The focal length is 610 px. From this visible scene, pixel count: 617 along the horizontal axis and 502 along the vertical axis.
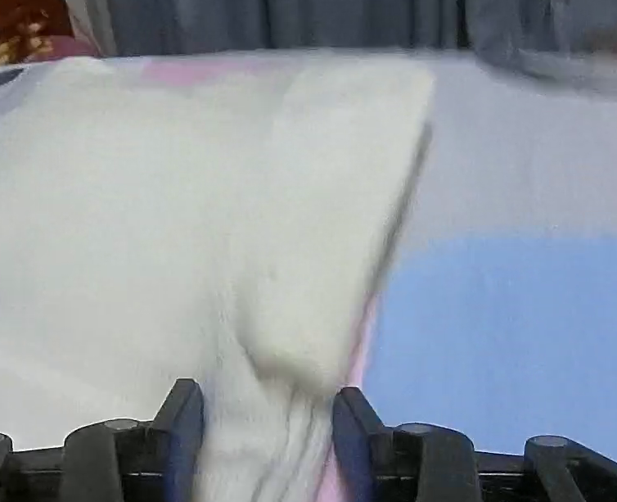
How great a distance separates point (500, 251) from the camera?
0.652 ft

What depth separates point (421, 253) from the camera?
0.645 feet

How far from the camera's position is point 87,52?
4.129 ft

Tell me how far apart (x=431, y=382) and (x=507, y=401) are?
0.072 ft

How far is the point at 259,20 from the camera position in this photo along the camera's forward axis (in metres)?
1.14

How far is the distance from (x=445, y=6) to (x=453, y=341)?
1022 mm

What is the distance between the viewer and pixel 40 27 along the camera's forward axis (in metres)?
1.22

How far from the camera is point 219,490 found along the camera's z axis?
0.395 ft

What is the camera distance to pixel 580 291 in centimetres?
18.2

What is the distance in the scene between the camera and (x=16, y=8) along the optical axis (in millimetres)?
1231

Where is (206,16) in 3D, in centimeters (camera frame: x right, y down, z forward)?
(-19.7, -46.2, 113.3)

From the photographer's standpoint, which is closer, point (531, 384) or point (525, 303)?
point (531, 384)

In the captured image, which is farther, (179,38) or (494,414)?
(179,38)

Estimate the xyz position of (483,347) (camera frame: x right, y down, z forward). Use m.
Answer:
(0.050, 0.028, 0.169)

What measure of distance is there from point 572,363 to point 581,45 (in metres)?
0.96

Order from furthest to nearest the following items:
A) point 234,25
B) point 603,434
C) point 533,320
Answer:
point 234,25, point 533,320, point 603,434

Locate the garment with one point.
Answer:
[173, 212]

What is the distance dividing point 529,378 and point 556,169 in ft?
0.35
